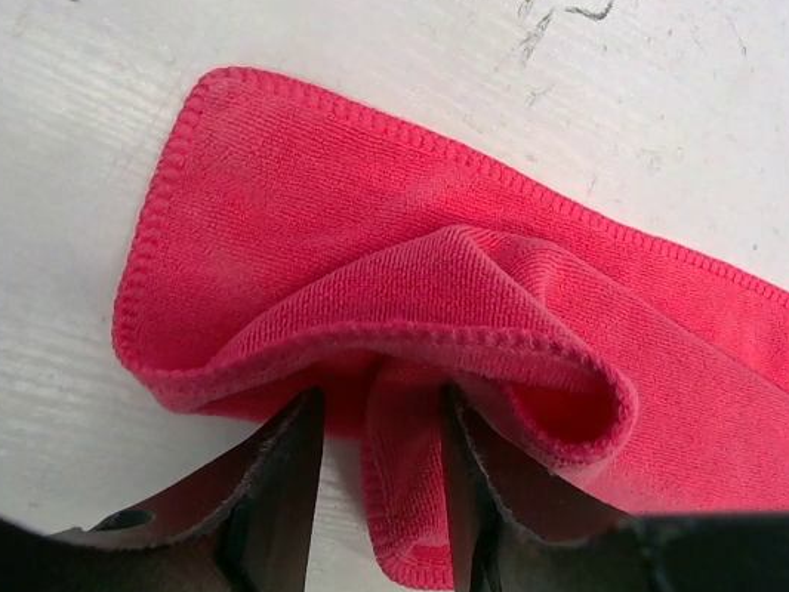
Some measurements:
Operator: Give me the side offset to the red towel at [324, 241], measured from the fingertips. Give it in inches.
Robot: Left: 0.6 in.
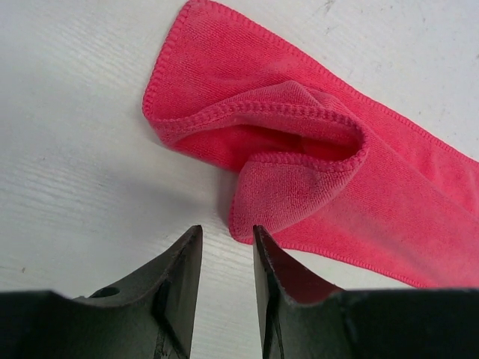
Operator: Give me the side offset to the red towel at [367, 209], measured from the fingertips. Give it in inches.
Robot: Right: 3.8 in.
